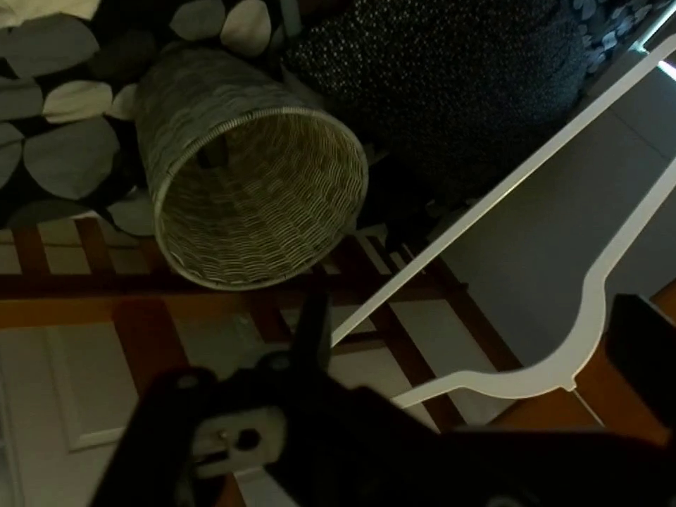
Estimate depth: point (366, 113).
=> Roughly 84.5 centimetres from the viewpoint.
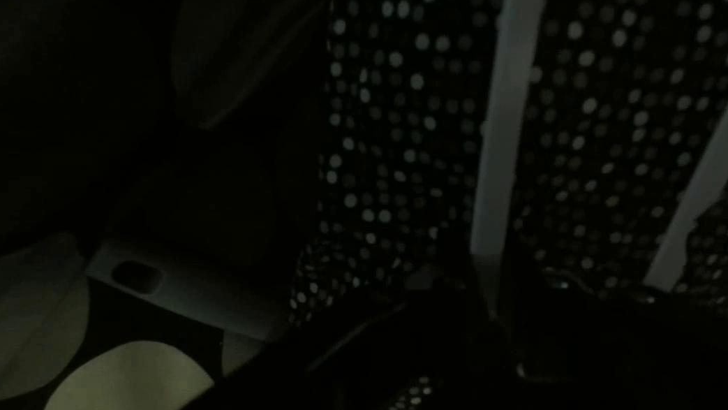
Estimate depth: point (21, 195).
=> Roughly 17.9 centimetres from the viewpoint.
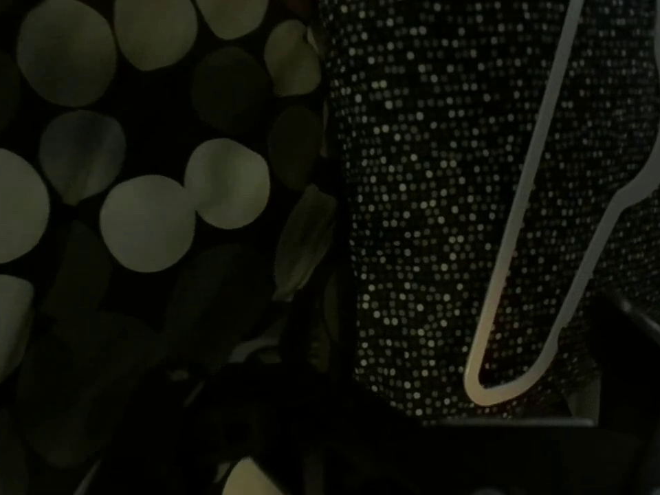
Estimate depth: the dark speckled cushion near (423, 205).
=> Roughly 30.8 centimetres from the viewpoint.
